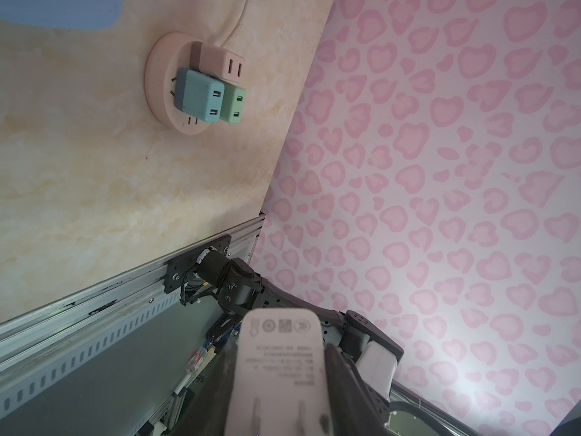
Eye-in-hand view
(1) Give me the depth of the spot at pixel column 401, row 65. Report lengths in cm. Return JSON.
Solution: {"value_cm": 63}
(2) Report the point-to-point distance between the spot at pixel column 401, row 65 and the spot at pixel column 361, row 257. Report lengths in cm. Return JSON.
Solution: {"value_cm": 50}
(3) please estimate depth for the spot at pixel column 427, row 376
Report lengths in cm. Return JSON.
Solution: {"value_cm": 76}
